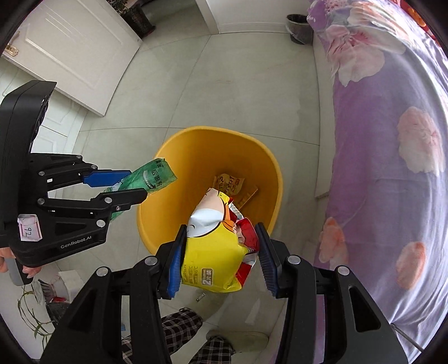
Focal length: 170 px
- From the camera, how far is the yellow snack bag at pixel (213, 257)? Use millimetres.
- About 88 mm from the camera.
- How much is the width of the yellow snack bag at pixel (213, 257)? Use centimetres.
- Approximately 4 cm.
